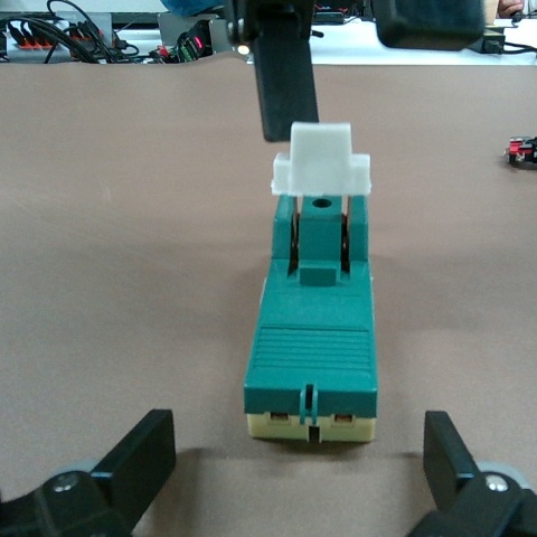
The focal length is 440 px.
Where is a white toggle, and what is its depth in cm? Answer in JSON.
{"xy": [320, 162], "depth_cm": 17.8}
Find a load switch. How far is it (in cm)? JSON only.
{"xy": [309, 335], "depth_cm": 15.4}
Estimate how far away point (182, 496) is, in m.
0.138
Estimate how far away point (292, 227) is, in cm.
19.0
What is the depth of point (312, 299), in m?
0.169
